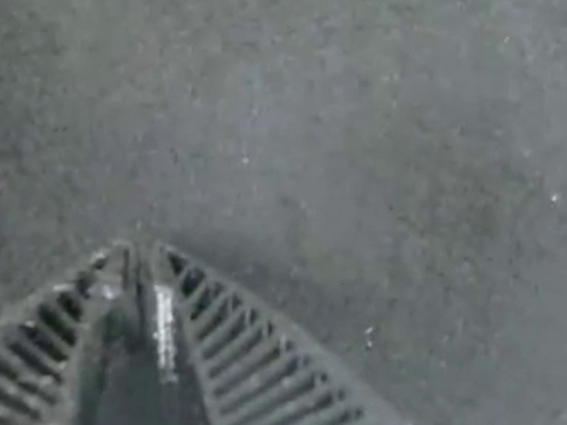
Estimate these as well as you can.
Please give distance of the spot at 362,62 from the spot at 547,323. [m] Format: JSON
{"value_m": 0.070}
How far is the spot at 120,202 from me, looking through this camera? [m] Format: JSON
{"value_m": 0.146}
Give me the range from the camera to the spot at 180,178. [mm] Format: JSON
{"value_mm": 152}
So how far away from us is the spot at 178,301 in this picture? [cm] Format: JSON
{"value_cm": 11.8}
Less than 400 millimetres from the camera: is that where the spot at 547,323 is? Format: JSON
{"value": true}
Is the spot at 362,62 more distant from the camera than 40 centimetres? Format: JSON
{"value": false}
